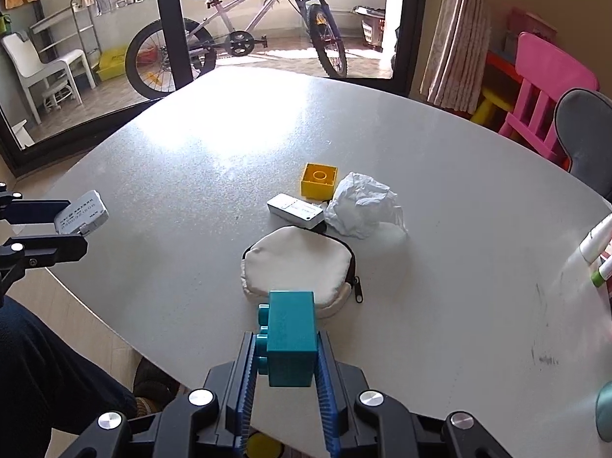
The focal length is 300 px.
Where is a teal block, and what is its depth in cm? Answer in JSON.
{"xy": [289, 316], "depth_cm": 11.9}
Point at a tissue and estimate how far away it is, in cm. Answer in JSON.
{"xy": [360, 203], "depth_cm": 24.1}
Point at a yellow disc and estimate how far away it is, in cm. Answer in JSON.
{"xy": [262, 450], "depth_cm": 51.4}
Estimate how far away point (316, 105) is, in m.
0.415
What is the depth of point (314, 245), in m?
0.240
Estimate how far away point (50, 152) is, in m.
1.166
